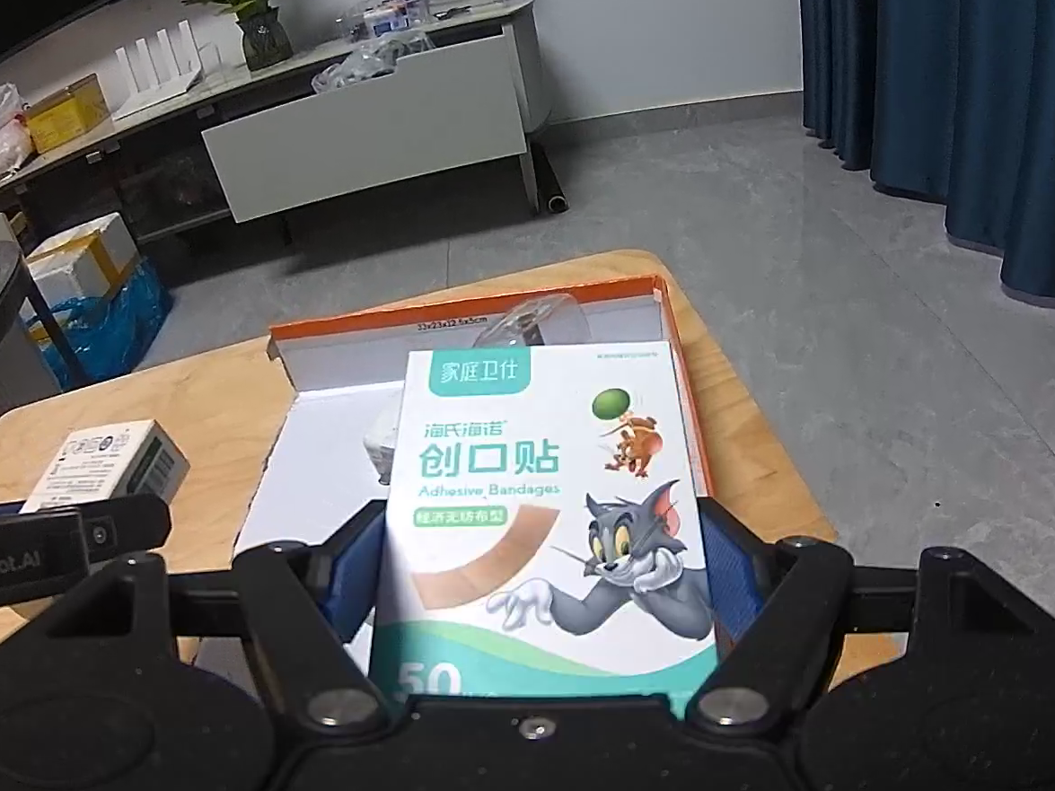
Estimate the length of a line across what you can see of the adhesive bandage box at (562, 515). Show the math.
Physical size: about 6.3 cm
Edge pixels: (387, 510), (699, 520)
Size in the image = sqrt((699 - 387)^2 + (520 - 510)^2) = 312 px
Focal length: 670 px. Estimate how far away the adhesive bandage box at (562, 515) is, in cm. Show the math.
Distance from the camera = focal length * physical size / size in the image = 670 * 6.3 / 312 = 13.5 cm
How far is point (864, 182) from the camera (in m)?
1.351
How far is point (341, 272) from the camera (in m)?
1.381
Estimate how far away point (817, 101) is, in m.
1.483
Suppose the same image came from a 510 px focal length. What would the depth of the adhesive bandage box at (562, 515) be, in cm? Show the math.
Distance from the camera = focal length * physical size / size in the image = 510 * 6.3 / 312 = 10.3 cm
